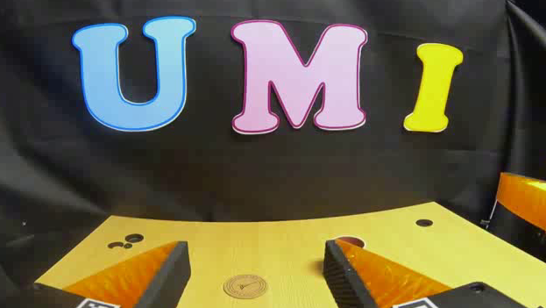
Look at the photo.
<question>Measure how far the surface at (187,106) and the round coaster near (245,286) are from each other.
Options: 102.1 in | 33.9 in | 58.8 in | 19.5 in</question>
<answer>19.5 in</answer>
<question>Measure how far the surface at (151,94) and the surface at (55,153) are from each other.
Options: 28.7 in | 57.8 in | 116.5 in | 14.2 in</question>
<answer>14.2 in</answer>
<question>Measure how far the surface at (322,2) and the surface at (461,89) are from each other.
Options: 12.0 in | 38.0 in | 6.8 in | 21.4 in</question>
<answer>21.4 in</answer>
